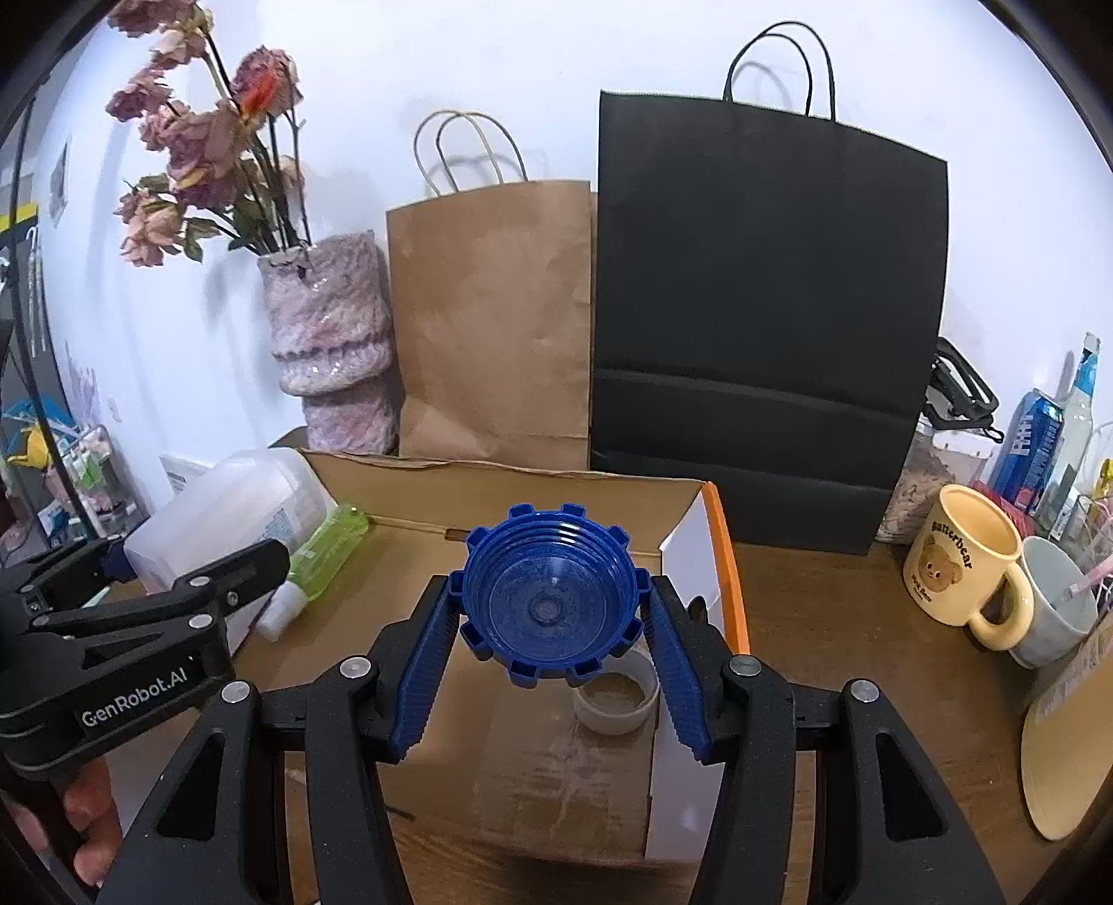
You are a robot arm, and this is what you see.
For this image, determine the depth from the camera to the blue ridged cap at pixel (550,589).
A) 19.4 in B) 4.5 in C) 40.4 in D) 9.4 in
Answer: B
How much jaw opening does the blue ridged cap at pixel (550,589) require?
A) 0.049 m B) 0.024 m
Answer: A
